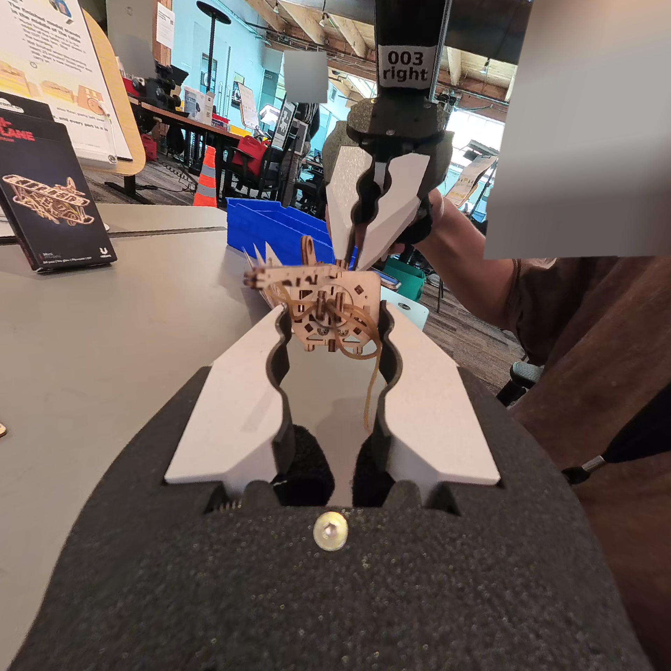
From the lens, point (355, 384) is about 396 mm away.
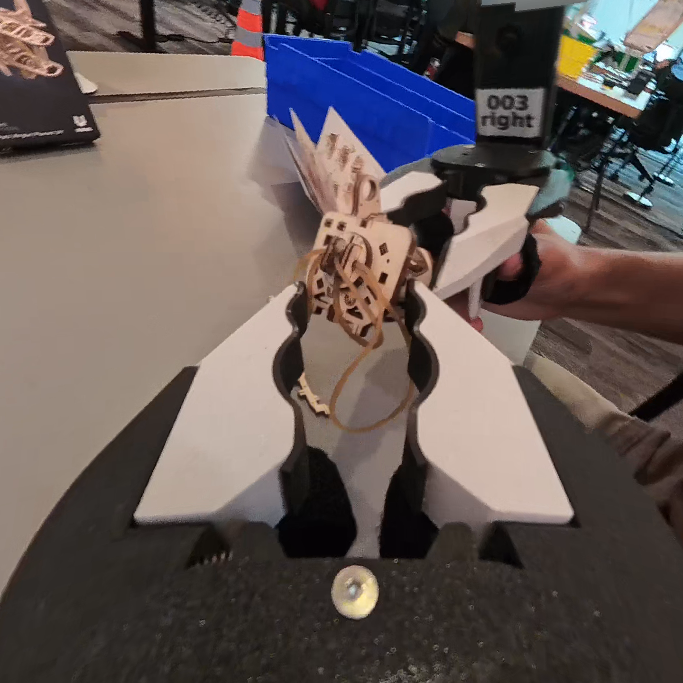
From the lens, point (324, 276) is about 139 mm away.
